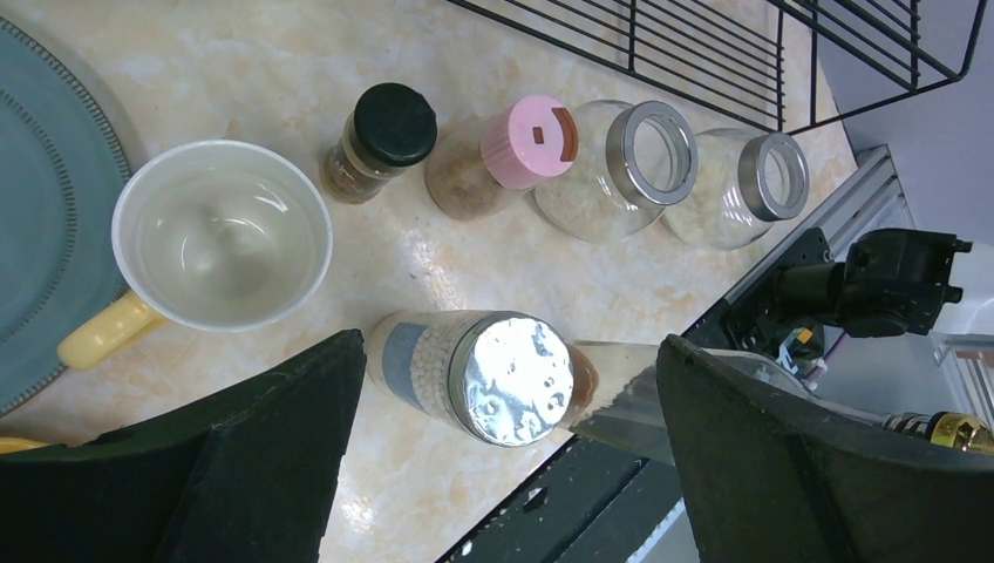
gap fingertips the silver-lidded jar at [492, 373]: 0.064 m.
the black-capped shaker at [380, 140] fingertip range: 0.137 m.
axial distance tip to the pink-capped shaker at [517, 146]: 0.149 m.
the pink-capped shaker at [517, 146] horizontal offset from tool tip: Right by 0.006 m.
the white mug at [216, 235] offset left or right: Left by 0.169 m.
